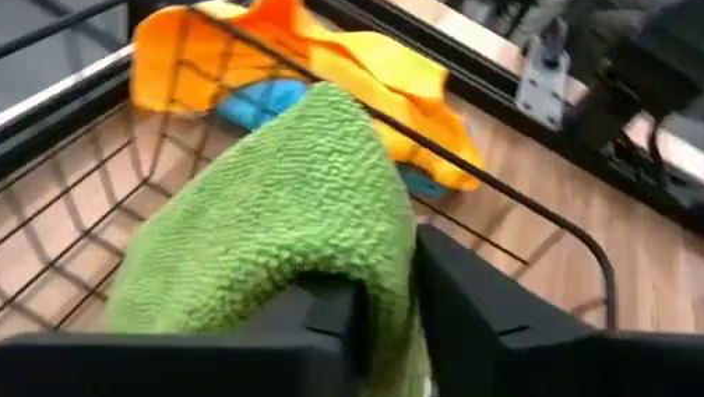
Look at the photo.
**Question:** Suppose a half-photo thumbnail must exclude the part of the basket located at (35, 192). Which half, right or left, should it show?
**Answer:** right

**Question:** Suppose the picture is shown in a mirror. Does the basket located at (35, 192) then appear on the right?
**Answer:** yes

